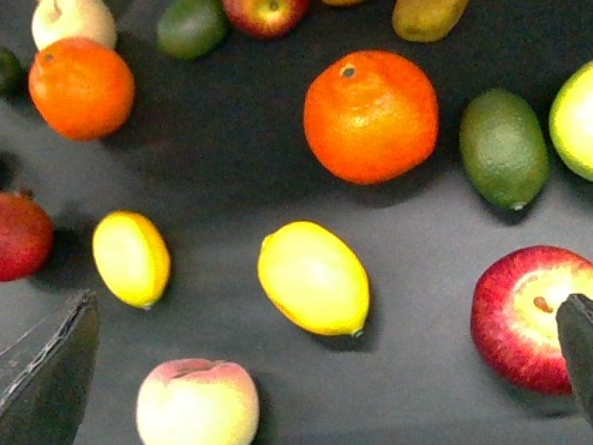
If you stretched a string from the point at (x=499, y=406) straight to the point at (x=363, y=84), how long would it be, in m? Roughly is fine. about 0.22 metres
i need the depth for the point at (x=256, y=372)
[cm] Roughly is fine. about 41 centimetres
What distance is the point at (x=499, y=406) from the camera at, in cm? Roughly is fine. about 35 centimetres
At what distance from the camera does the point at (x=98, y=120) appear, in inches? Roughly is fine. about 20 inches
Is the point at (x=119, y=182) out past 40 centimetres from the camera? yes
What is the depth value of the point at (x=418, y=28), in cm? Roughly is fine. about 42 centimetres
